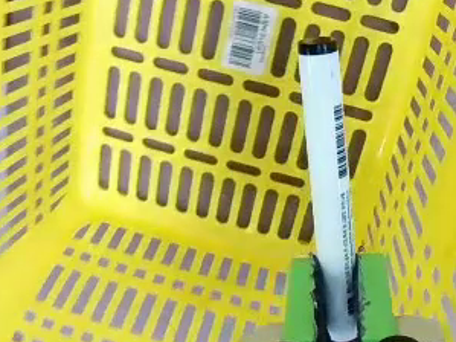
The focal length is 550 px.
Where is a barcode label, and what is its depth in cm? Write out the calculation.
Position in the image: (250, 34)
Opposite edges: (243, 70), (256, 4)
Span in the image = sqrt((256 - 243)**2 + (70 - 4)**2) = 67 px
True span ~ 3.8 cm
Distance = focal length * true span / span in the image = 550 * 3.8 / 67 = 31.2 cm
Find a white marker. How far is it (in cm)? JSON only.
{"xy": [317, 52], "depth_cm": 12.3}
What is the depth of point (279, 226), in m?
0.351
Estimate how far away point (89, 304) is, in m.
0.298
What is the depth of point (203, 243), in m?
0.355
